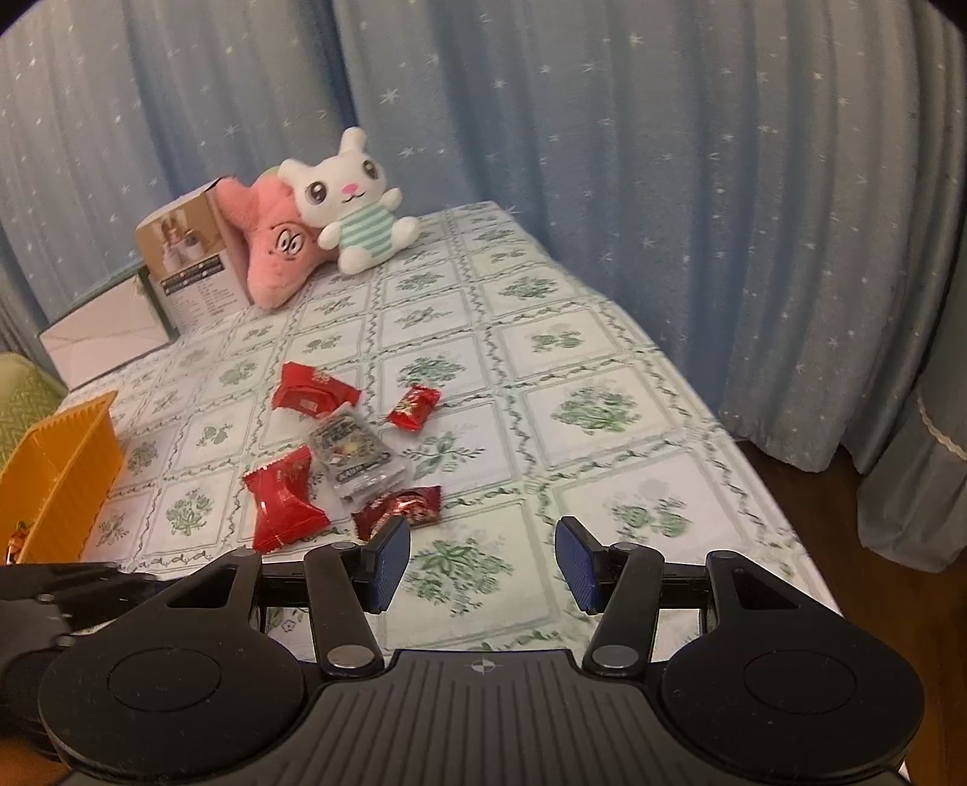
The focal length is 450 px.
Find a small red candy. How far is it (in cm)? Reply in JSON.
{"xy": [307, 391], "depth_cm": 32.2}
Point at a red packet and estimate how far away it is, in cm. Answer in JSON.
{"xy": [287, 517], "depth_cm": 24.1}
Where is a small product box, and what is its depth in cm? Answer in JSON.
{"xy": [196, 257], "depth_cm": 50.4}
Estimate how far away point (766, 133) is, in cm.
57.9
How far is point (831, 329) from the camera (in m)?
0.761
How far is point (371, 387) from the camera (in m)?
0.355
